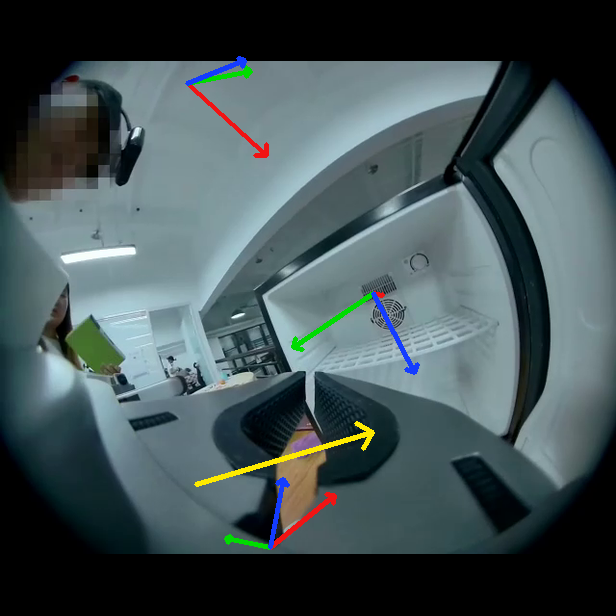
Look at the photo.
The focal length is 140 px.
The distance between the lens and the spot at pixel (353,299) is 15.8 inches.
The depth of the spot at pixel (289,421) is 3.2 inches.
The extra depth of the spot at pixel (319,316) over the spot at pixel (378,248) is 7.3 inches.
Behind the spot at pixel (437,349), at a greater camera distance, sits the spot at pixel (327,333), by 9.8 inches.
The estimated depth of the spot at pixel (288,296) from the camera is 12.5 inches.
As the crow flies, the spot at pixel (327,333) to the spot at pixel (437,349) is 11.2 inches.
